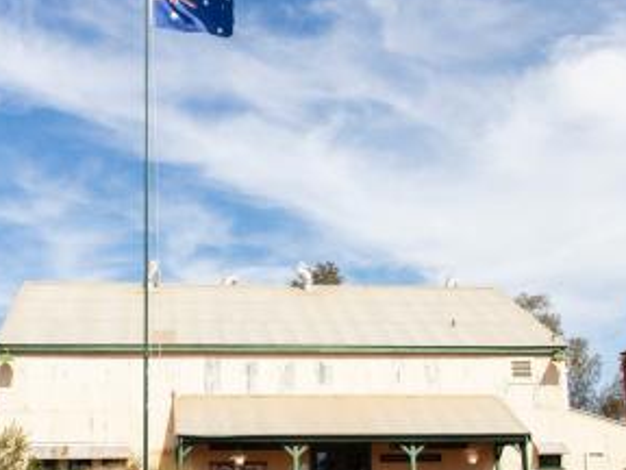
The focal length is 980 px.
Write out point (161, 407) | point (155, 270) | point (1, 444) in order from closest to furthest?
point (1, 444) < point (161, 407) < point (155, 270)

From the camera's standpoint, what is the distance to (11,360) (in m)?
28.8

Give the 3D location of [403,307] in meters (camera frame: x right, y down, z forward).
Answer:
(3.15, 2.60, 35.01)

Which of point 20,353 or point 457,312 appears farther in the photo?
point 457,312

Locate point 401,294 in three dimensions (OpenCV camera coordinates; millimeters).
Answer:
(3183, 2210, 36253)

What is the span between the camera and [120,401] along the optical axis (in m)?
29.1

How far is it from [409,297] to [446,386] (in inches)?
202

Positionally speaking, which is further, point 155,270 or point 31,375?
point 155,270

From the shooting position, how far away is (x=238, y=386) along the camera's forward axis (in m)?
30.5

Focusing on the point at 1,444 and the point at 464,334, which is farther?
the point at 464,334

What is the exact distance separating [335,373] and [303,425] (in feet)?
10.1

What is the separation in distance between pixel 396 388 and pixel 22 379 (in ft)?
38.3

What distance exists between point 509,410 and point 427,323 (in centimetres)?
423

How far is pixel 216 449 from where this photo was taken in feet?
94.4

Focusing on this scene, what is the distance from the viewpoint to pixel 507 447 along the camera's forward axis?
1224 inches

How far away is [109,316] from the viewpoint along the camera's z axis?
3153 cm

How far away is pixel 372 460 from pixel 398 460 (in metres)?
0.81

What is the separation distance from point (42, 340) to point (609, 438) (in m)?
18.2

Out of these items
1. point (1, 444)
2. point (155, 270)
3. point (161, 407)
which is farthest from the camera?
point (155, 270)

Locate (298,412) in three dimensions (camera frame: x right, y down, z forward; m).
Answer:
(-0.43, 5.36, 29.50)

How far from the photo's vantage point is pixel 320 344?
31.2 m

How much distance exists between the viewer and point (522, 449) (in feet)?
95.9

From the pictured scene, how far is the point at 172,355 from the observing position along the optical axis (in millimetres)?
30369
